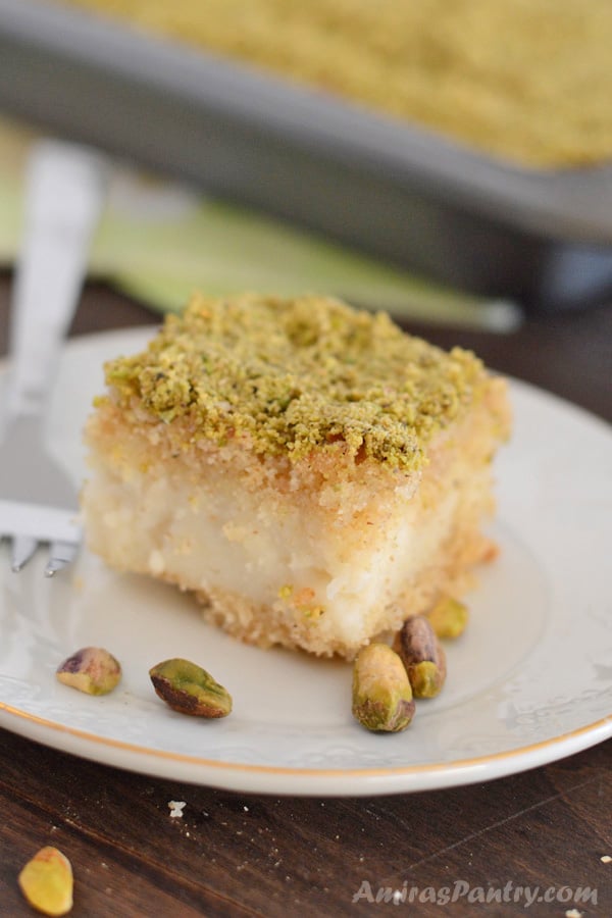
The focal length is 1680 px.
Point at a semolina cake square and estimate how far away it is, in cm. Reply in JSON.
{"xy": [296, 468], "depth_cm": 28.2}
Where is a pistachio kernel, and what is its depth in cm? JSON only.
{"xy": [381, 690], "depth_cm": 26.8}
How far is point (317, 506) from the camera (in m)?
0.281
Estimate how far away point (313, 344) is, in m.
0.321
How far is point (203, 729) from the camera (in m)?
0.265
